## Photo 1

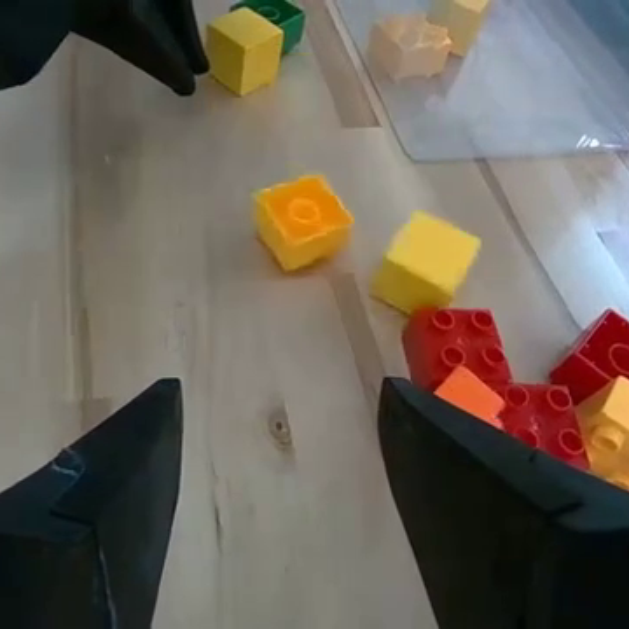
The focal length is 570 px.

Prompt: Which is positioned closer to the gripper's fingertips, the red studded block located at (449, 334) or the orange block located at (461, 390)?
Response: orange block

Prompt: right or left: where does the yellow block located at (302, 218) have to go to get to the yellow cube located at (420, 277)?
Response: right

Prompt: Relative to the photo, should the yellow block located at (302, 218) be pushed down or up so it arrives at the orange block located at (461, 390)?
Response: down

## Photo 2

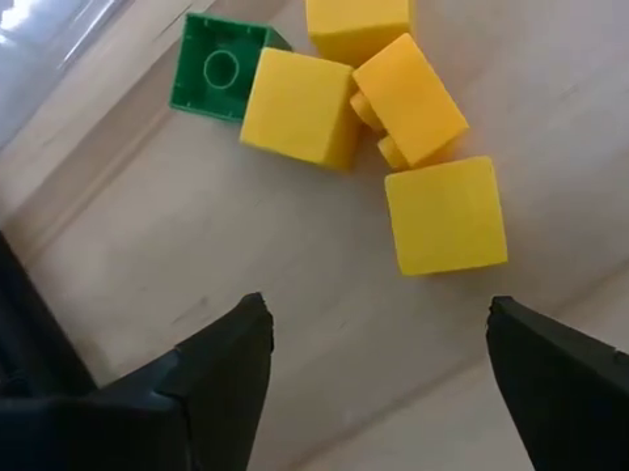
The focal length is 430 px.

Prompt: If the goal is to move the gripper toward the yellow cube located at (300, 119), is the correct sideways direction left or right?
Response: left

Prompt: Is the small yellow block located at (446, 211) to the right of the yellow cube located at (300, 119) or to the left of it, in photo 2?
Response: right

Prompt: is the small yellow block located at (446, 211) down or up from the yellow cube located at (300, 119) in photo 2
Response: down

